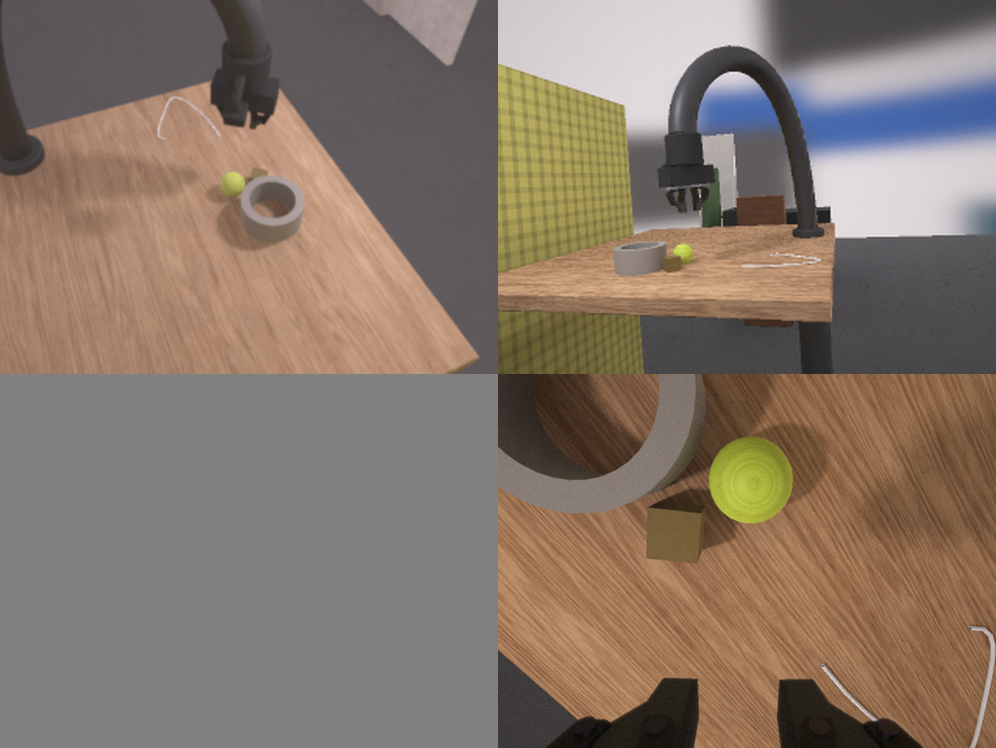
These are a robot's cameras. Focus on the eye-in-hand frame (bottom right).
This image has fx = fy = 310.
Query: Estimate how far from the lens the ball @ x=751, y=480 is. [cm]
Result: 13.8 cm
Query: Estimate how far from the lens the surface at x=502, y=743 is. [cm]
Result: 113.5 cm
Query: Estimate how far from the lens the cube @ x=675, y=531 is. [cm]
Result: 16.0 cm
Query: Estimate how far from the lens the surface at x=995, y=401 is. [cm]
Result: 17.3 cm
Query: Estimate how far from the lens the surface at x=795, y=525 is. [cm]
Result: 18.9 cm
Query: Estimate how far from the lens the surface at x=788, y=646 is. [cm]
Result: 21.5 cm
